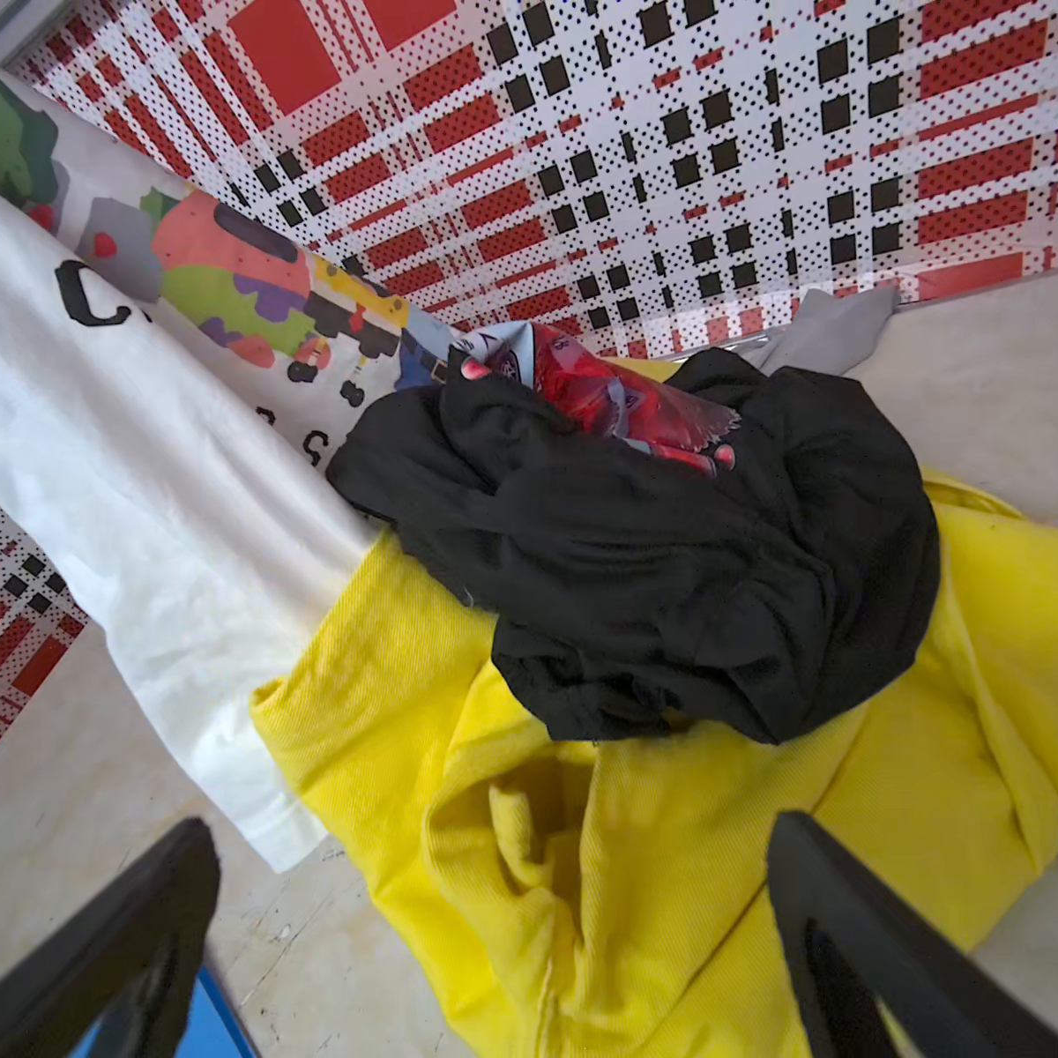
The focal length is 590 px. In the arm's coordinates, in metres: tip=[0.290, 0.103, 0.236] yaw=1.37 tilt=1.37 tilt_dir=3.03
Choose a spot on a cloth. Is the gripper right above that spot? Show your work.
Cloth: at (1026, 725)
Where the gripper would land: below the picture
Offset right in the picture ≈ 0.147 m
Offset up in the picture ≈ 0.086 m
Picture right, in the arm's axes = (cos(yaw), sin(yaw)) = (cos(1.37), sin(1.37)) = (0.199, 0.980)
Picture up, in the arm's axes = (-sin(yaw), cos(yaw)) = (-0.980, 0.199)
Move = offset right × picture right + offset up × picture up = 0.147 × (0.199, 0.980) + 0.086 × (-0.980, 0.199) = (-0.055, 0.161) m
Goal = tip + move = (0.290, 0.103) + (-0.055, 0.161) = (0.235, 0.264) m
Length of the move = √((-0.055)² + 0.161²) = 0.170 m
Lined up (within 0.02 m)? 0.170 ≥ 0.02, so no
